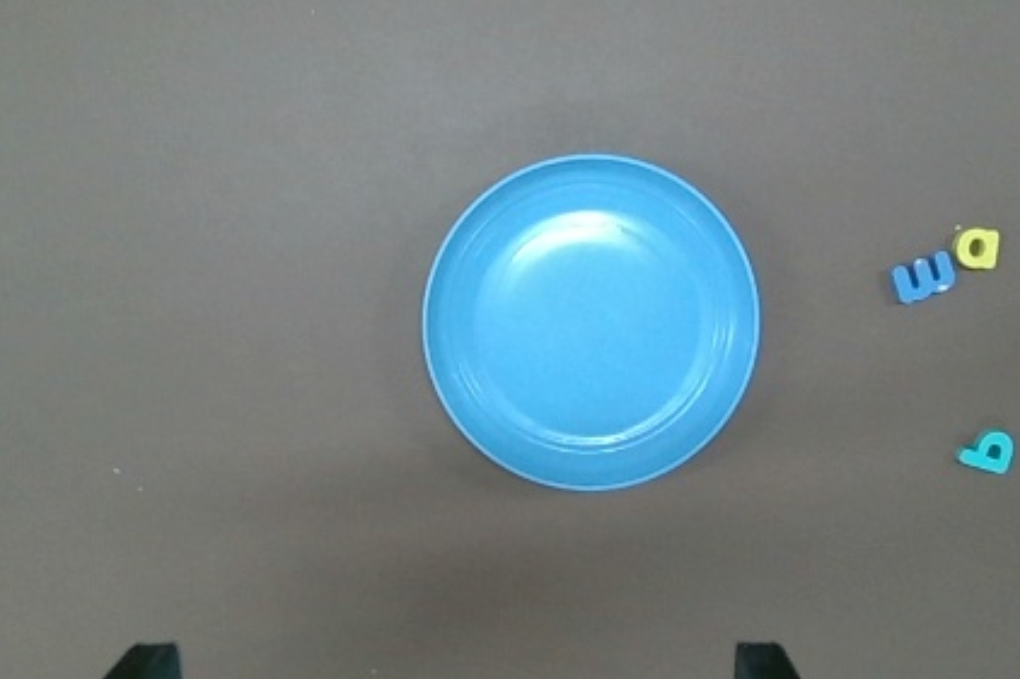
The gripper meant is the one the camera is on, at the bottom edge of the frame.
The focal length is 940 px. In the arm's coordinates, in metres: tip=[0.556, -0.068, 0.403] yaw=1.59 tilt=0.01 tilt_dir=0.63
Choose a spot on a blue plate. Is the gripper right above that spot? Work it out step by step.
Blue plate: pixel (590, 325)
Where the gripper would land: (498, 347)
Error right in the image ≈ 0.056 m
Error up in the image ≈ 0.012 m
Image right, in the arm's axes = (cos(yaw), sin(yaw)) = (cos(1.59), sin(1.59)) = (-0.019, 1.000)
Image up, in the arm's axes = (-sin(yaw), cos(yaw)) = (-1.000, -0.019)
Move = error right × image right + error up × image up = 0.056 × (-0.019, 1.000) + 0.012 × (-1.000, -0.019) = (-0.013, 0.056) m
New position = tip + move = (0.556, -0.068) + (-0.013, 0.056) = (0.543, -0.012) m
Distance to move = √((-0.013)² + 0.056²) = 0.057 m
Lined up (within 0.02 m)? 0.057 ≥ 0.02, so no
